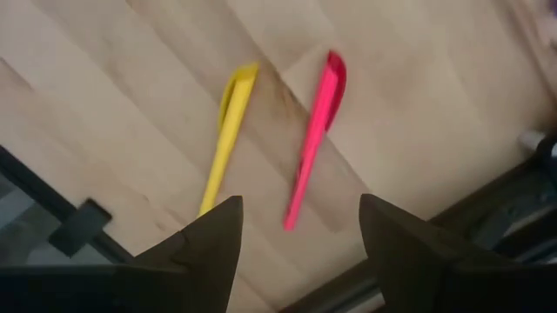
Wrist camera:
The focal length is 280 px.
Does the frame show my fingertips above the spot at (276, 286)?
yes
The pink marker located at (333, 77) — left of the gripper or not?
no
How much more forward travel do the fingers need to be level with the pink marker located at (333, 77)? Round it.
9 cm
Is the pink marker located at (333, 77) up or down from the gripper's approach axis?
up
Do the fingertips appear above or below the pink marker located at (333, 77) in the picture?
below
